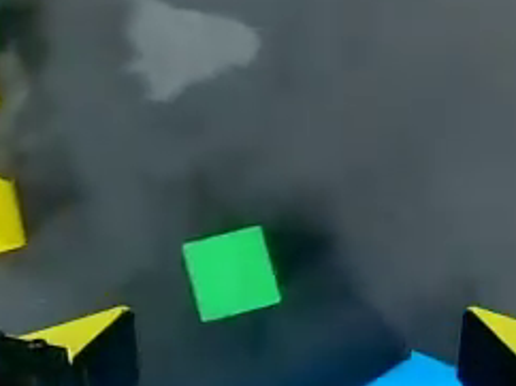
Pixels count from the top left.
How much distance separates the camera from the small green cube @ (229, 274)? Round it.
0.15 meters
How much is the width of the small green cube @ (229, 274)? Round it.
0.03 meters
